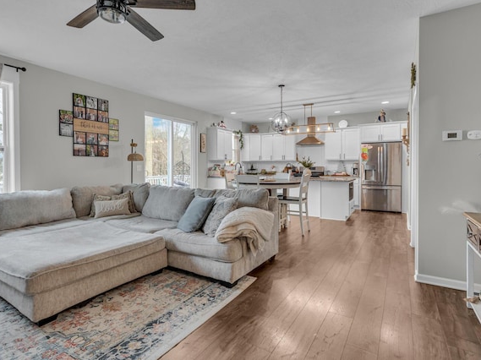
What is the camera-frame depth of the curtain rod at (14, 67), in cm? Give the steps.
Edges: (3, 64), (26, 69)
Real size parallel to the image plane ≈ 30.7 cm
Size in pixels = √((26 - 3)² + (69 - 64)²) = 24 px
Focal length ≈ 270 px
Depth = focal length · real size / size in pixels = 270 · 30.7 / 24 = 345.4 cm
